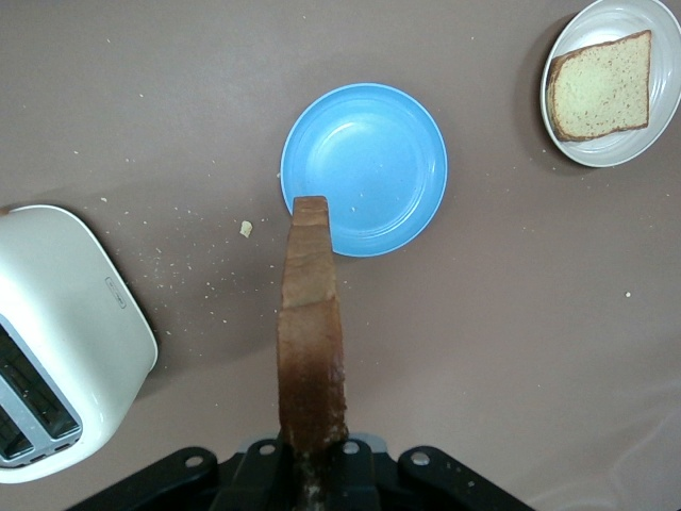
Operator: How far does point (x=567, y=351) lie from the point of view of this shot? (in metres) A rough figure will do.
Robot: 0.64 m
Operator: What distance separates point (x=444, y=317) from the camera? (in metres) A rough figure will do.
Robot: 0.58 m
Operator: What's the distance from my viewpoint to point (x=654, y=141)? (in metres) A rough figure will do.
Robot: 0.56 m
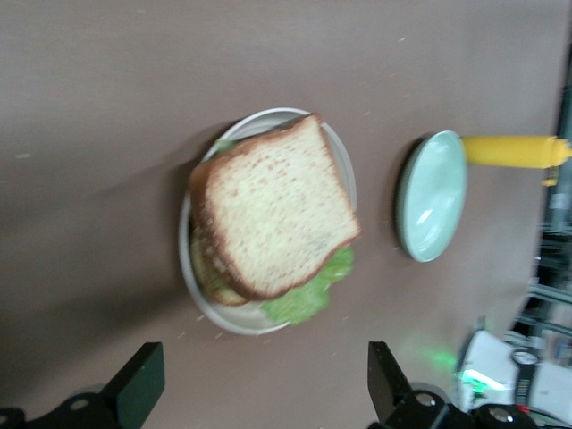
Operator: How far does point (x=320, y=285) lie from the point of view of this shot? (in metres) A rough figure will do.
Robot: 0.32 m
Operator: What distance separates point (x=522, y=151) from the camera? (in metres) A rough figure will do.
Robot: 0.53 m
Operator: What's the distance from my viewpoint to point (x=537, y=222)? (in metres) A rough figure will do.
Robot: 1.24 m
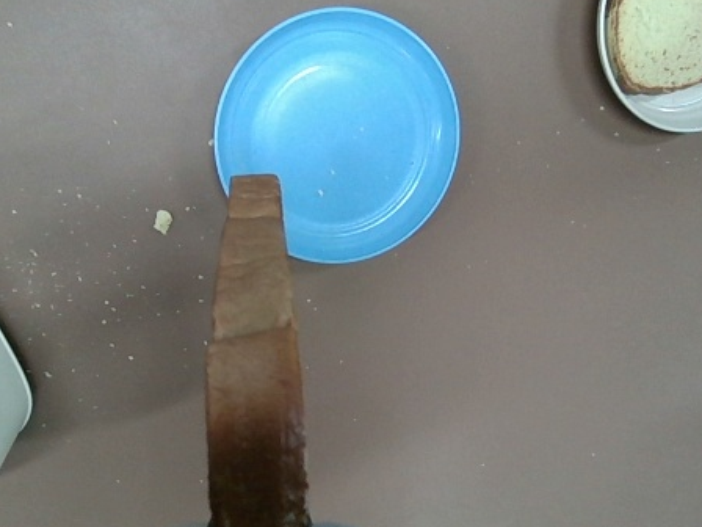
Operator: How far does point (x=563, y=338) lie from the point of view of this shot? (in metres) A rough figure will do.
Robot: 0.62 m
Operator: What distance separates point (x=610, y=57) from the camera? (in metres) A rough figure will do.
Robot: 0.52 m
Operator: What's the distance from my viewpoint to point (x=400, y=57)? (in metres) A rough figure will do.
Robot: 0.48 m
